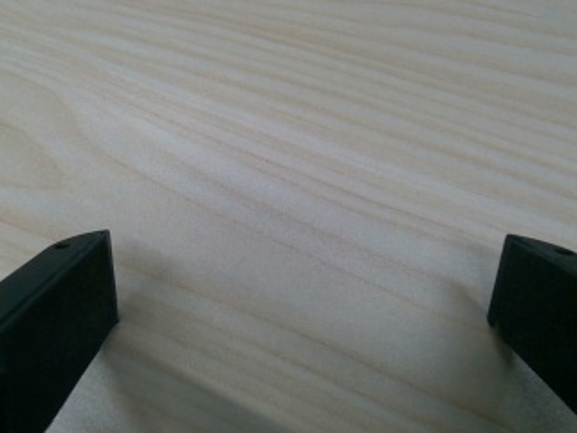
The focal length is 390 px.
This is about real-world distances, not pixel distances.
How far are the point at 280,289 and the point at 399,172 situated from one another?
2.01 inches

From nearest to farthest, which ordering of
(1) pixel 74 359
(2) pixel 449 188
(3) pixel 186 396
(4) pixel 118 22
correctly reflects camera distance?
(1) pixel 74 359 < (3) pixel 186 396 < (2) pixel 449 188 < (4) pixel 118 22

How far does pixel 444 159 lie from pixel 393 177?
0.058 ft

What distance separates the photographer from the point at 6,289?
2.28 inches

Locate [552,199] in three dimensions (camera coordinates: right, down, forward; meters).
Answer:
(0.076, -0.005, 0.118)

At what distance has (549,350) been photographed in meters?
0.075

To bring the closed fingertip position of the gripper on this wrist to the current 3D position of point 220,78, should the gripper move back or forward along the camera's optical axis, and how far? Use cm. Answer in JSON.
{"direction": "forward", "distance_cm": 2.0}

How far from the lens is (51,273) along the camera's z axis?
0.063 m

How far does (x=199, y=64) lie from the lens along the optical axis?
0.135 metres

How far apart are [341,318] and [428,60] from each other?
0.321 ft

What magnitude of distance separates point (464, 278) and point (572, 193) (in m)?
0.045

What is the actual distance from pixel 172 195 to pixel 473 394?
92 millimetres

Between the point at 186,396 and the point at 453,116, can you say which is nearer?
the point at 186,396

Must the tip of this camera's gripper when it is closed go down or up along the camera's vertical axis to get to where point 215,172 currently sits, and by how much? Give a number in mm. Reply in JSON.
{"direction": "up", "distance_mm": 22}

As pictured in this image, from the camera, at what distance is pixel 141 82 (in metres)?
0.130

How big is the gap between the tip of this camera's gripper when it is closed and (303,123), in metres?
0.041

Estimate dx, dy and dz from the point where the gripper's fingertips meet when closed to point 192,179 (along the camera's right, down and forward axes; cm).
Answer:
(-3.0, -1.9, 0.2)

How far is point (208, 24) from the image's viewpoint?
14.5 centimetres

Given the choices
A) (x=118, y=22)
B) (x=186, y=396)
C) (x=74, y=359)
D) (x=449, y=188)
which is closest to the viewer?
(x=74, y=359)

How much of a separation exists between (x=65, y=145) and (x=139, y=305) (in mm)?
58

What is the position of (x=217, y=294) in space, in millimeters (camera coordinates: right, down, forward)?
(-18, 20, 100)

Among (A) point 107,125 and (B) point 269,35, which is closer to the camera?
(A) point 107,125

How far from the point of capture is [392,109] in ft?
0.429

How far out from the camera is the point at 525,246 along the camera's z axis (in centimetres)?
8.0

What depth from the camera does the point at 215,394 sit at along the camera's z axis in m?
0.089

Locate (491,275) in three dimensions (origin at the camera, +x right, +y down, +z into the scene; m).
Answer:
(0.053, 0.016, 0.107)
